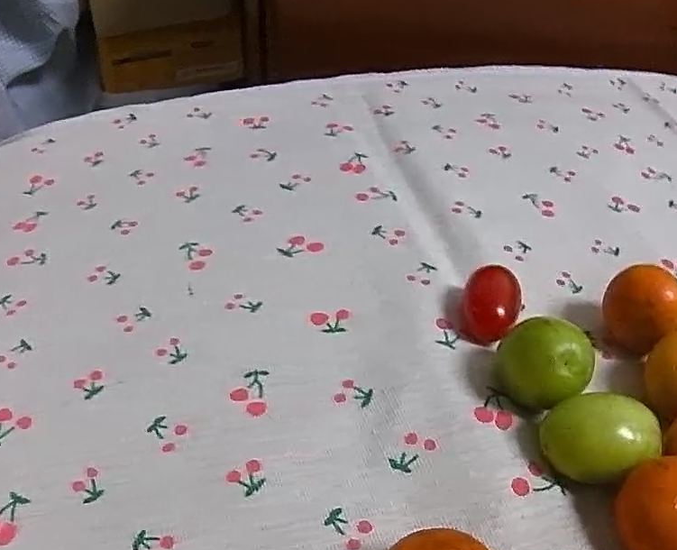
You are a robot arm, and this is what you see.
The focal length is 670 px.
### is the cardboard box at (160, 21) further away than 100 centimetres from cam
no

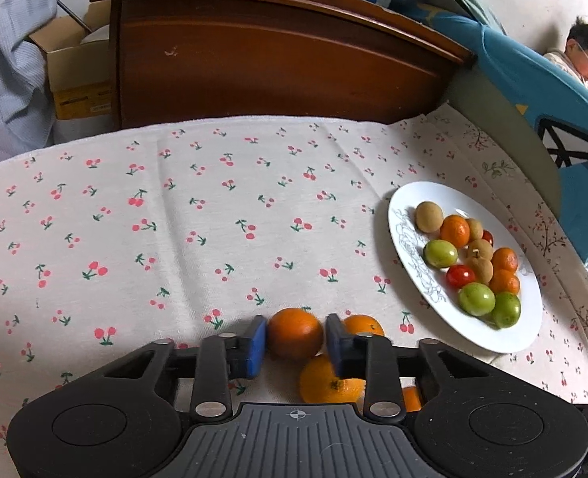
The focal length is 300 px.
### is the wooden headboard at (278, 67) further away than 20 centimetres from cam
yes

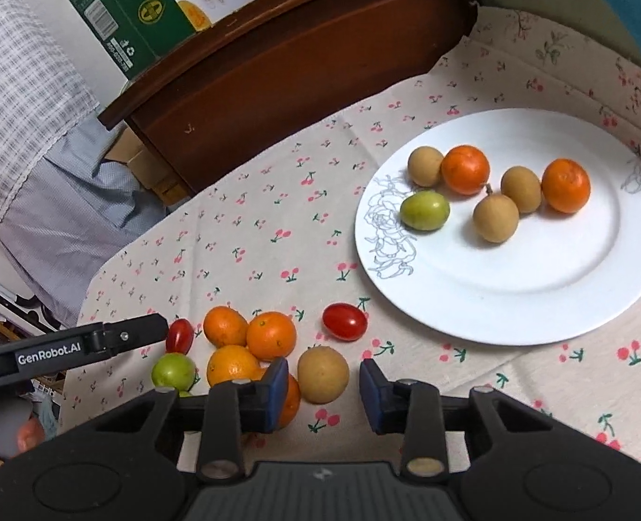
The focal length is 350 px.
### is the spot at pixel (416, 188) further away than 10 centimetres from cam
yes

